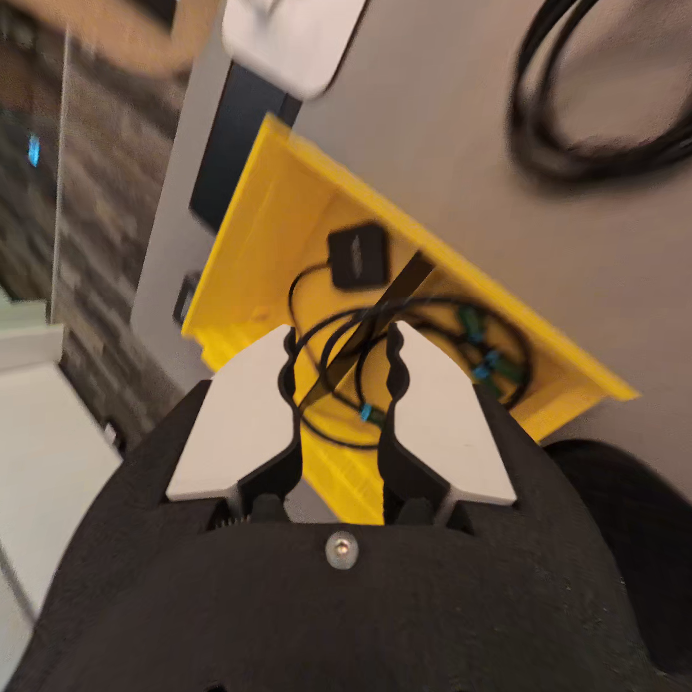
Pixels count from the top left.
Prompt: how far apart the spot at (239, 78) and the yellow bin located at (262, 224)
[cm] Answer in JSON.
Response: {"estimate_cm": 21.0}

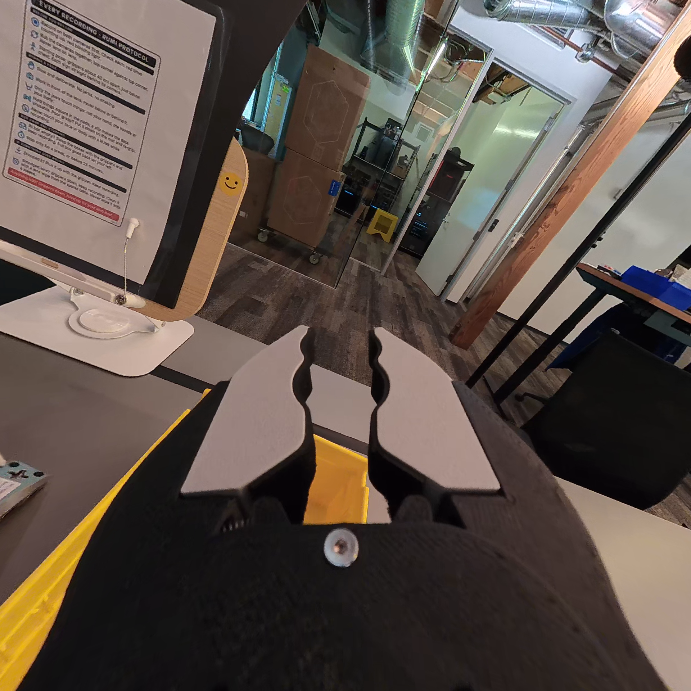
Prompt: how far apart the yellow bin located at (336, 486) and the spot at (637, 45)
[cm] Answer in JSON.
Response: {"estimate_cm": 344.3}

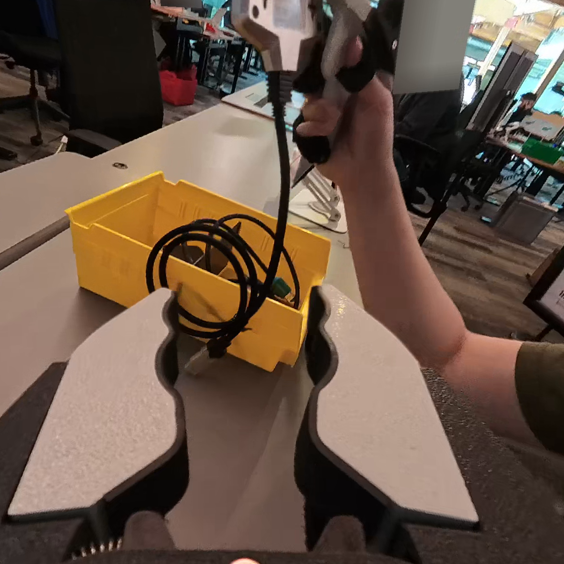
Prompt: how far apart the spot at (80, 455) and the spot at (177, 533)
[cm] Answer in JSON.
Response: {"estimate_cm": 26.5}

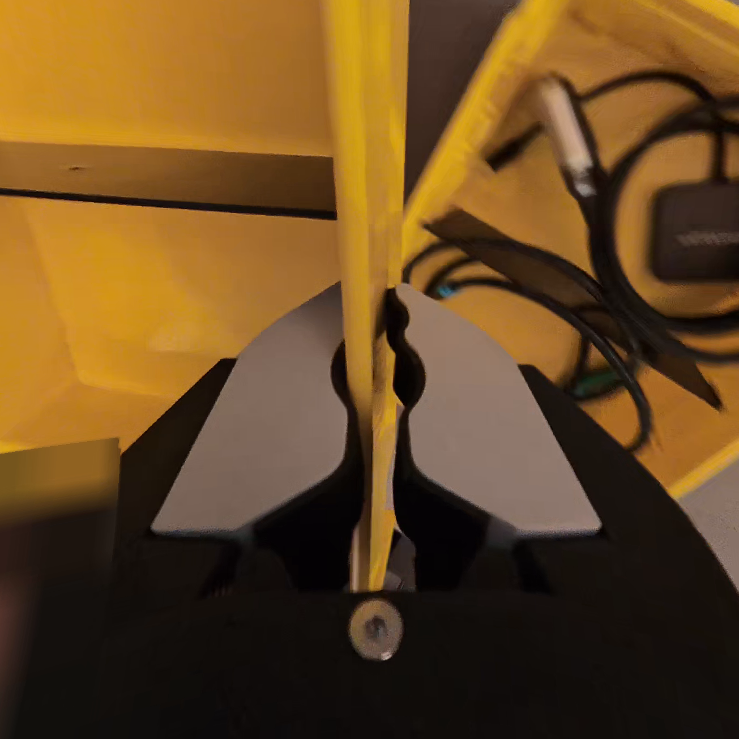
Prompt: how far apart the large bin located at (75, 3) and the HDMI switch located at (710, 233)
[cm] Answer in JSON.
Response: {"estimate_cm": 33.7}

